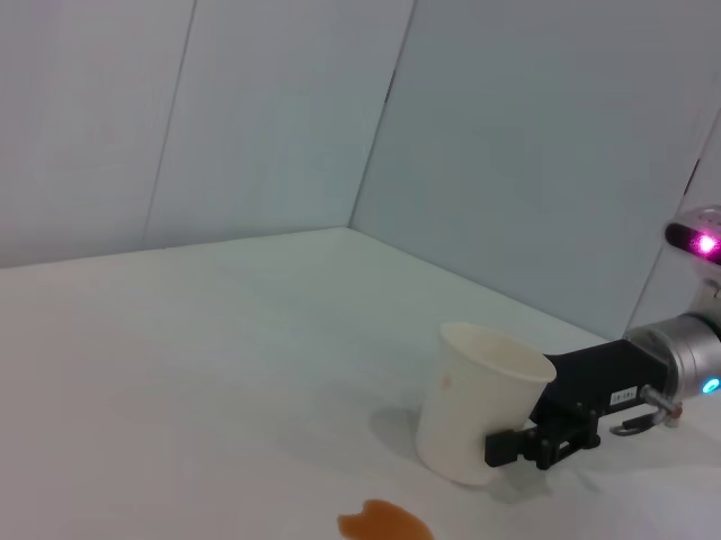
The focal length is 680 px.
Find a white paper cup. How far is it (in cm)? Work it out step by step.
Location: (489, 383)
Opposite edges: (436, 471), (506, 335)
Span in the image = √((506 - 436)² + (471 - 335)²) = 153 px
True span ≈ 9.5 cm
Distance = focal length · true span / span in the image = 680 · 9.5 / 153 = 42.2 cm
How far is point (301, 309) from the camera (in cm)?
60.5
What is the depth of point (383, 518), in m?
0.36
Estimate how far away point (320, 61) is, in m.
0.77
